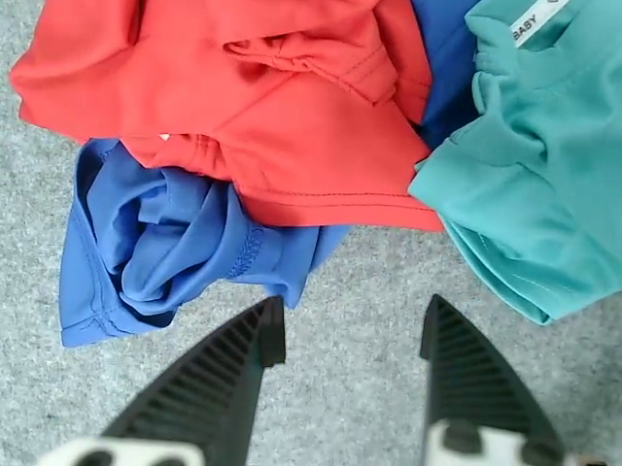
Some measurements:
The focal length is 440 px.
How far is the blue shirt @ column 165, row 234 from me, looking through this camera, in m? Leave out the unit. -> 0.18
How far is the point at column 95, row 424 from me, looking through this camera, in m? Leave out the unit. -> 0.29
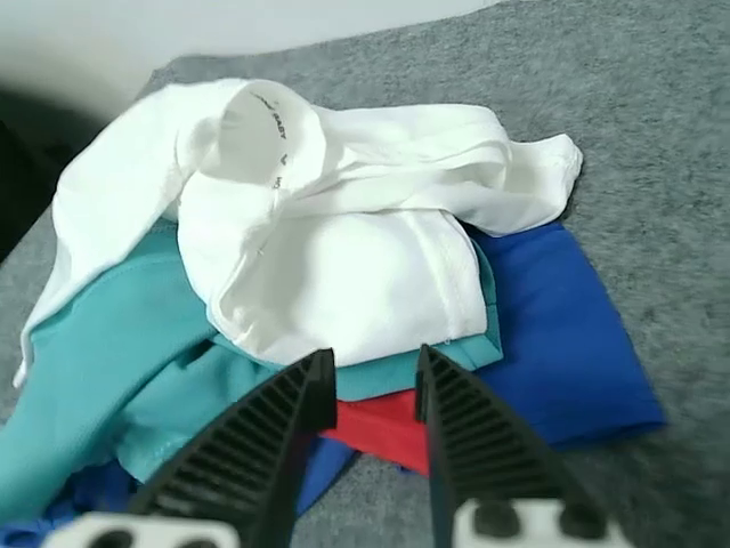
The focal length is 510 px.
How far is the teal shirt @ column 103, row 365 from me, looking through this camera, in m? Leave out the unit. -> 0.19
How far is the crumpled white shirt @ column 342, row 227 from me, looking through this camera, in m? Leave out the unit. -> 0.22
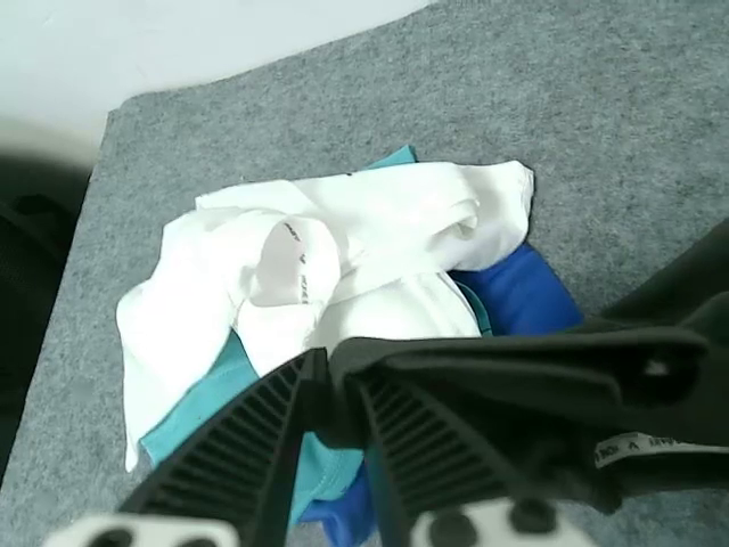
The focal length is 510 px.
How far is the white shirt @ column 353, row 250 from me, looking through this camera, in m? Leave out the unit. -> 0.28
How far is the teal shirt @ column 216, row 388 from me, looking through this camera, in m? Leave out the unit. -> 0.27
